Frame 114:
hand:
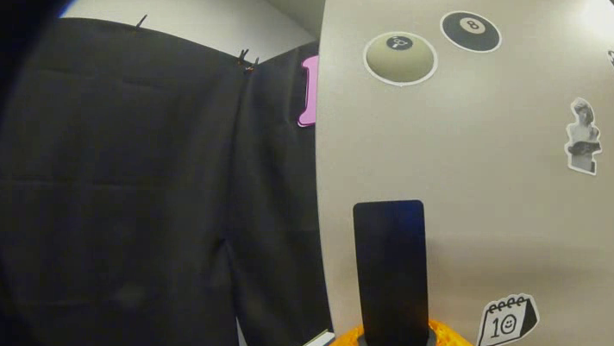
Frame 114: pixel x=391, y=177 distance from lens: 0.159m.
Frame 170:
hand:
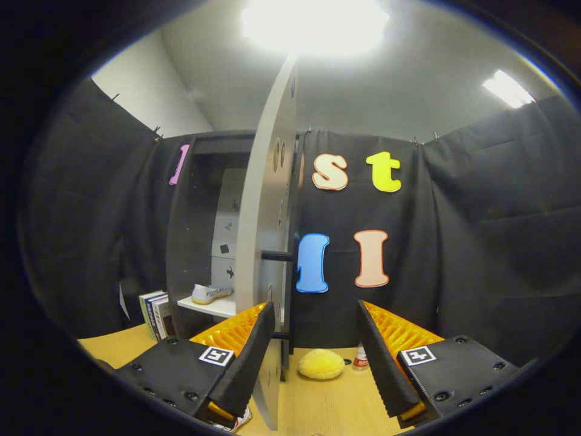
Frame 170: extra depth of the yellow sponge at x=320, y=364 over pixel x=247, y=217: 0.305m.
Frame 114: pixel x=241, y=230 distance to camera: 0.953m.
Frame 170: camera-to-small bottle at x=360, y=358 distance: 0.446m.
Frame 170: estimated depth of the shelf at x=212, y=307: 0.514m.
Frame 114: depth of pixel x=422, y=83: 0.168m.
